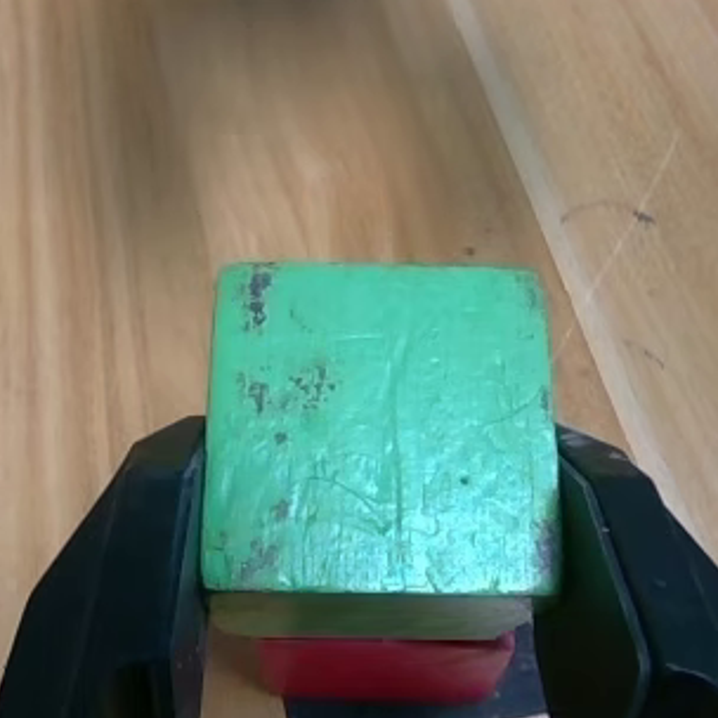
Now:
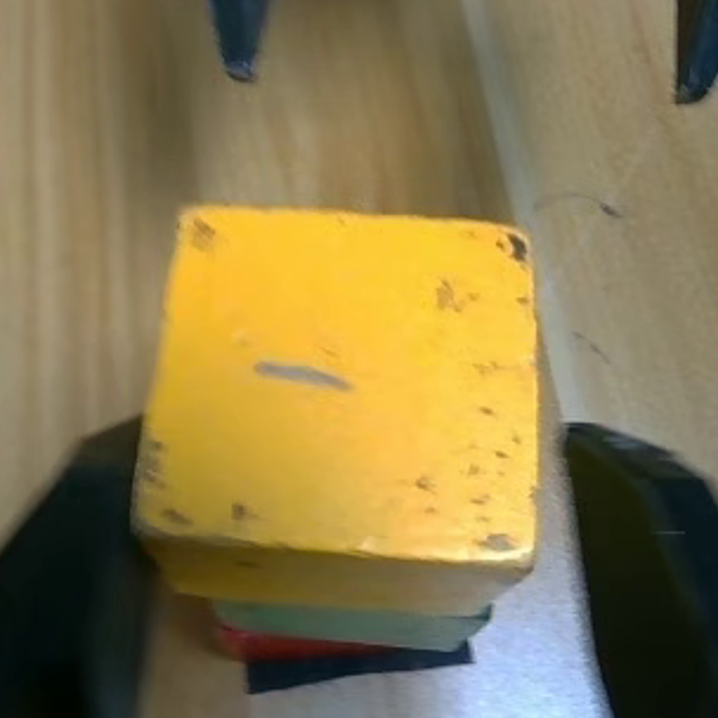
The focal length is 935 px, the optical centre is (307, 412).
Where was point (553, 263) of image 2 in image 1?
[590, 273]
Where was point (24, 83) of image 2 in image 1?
[19, 145]
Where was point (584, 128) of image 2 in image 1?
[604, 139]
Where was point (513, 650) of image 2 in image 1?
hidden
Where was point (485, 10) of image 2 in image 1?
[486, 40]
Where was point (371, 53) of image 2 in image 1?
[374, 87]
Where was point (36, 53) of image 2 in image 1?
[30, 116]
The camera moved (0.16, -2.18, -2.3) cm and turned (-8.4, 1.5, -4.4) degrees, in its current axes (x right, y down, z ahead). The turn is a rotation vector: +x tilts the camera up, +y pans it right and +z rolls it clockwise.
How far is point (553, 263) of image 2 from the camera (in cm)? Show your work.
Same point in image 1: (590, 273)
Lens distortion: small
Corrected for the turn = (590, 273) rotated by (8.4, -1.5, 4.4) degrees = (587, 153)
Disparity in y = 153 - 263 = -110 px
Pixels from centre = 153 - 412 = -259 px
Depth = (focal length * move down - pixels from centre * move ahead) / disparity = (935 * (-2.18) - (-259) * (-2.3)) / (-110) = (-2038.3 - 595.7) / (-110) = -2634 / (-110) = 23.9 cm
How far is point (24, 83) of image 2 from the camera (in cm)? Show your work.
Same point in image 1: (19, 145)
Lens distortion: small
Corrected for the turn = (19, 145) rotated by (8.4, -1.5, 4.4) degrees = (3, -38)
Disparity in y = -38 - 83 = -121 px
Pixels from centre = -38 - 412 = -450 px
Depth = (focal length * move down - pixels from centre * move ahead) / disparity = (935 * (-2.18) - (-450) * (-2.3)) / (-121) = (-2038.3 - 1035) / (-121) = -3073.3 / (-121) = 25.4 cm
